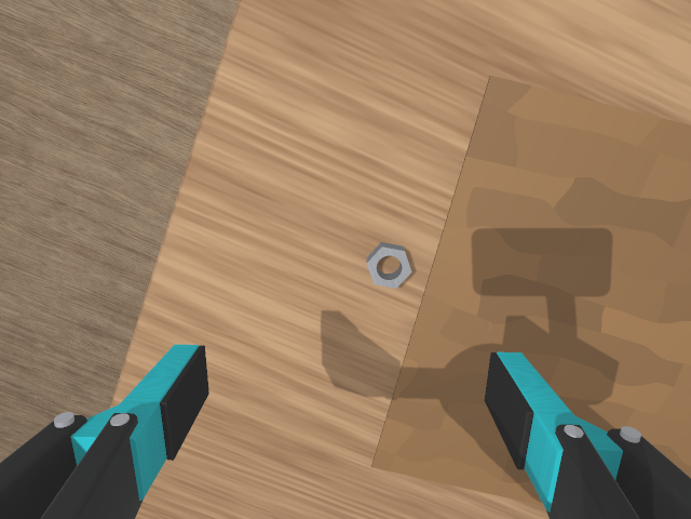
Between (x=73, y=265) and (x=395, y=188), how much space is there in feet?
3.838

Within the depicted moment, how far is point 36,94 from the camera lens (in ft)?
3.411

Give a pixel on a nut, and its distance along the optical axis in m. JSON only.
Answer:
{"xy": [394, 276], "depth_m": 0.281}

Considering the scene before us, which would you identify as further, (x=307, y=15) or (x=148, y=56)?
(x=148, y=56)

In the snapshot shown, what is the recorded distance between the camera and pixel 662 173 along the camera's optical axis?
263 mm

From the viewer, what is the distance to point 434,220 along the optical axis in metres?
0.278

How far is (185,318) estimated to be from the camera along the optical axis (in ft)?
0.998

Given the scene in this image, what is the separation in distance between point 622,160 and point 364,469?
281 mm

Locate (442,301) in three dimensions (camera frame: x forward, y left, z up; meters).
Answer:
(0.291, -0.066, -0.028)

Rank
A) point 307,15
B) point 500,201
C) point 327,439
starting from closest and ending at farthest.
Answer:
point 307,15 < point 500,201 < point 327,439

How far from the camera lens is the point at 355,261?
0.944 feet

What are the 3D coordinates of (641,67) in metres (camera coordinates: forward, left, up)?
(0.249, -0.173, 0.112)

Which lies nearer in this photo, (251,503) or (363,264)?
(363,264)

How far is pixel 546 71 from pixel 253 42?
17.4cm

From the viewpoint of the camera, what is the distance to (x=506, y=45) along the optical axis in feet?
0.817

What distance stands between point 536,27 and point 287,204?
180 mm

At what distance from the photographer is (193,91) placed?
102.3 cm

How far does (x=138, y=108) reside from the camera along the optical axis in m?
1.039
